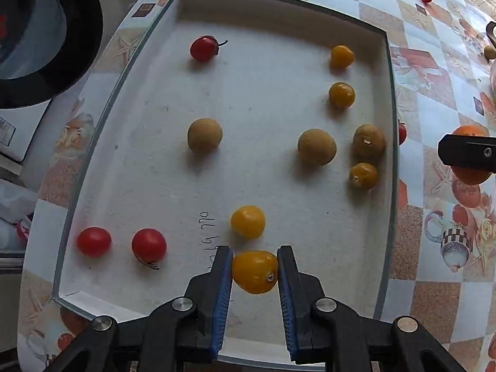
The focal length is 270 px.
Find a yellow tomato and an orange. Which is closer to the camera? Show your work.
Yellow tomato: at (248, 218), depth ≈ 16.4 cm
Orange: at (253, 269), depth ≈ 11.2 cm
Compare the depths: 11.2 < 16.4
Answer: orange
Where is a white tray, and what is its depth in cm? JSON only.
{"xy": [265, 86], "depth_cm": 21.1}
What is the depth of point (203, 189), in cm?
18.4
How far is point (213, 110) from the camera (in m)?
0.200
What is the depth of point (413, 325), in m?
0.062
